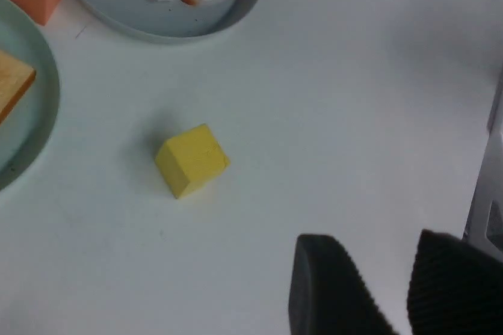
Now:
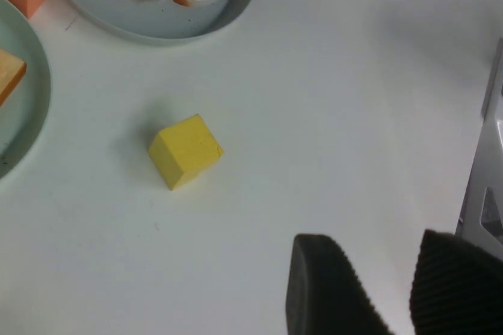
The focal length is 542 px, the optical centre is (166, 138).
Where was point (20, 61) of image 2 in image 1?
[30, 68]
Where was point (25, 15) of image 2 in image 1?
[38, 21]
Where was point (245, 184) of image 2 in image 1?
[251, 194]
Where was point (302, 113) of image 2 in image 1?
[309, 124]
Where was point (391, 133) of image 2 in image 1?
[397, 145]
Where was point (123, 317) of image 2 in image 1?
[127, 326]
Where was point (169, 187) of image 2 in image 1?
[175, 196]
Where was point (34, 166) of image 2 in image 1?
[42, 173]
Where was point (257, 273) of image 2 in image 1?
[261, 284]
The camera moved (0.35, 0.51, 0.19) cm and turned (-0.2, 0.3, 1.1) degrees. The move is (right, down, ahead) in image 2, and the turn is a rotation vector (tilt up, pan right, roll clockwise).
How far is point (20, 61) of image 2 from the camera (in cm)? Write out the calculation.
In image 1: (30, 68)
Lens distortion: small
Without the rotation = (30, 68) rotated by (0.2, -0.3, -1.1) degrees = (26, 69)
Parallax in y = 69 - 61 = 8 px, too small to triangulate
Depth ≈ 39.0 cm
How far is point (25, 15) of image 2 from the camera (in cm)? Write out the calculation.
In image 1: (38, 21)
Lens distortion: small
Without the rotation = (38, 21) rotated by (0.2, -0.3, -1.1) degrees = (33, 21)
Parallax in x = 33 - 25 = 8 px, too small to triangulate
Depth ≈ 41.7 cm
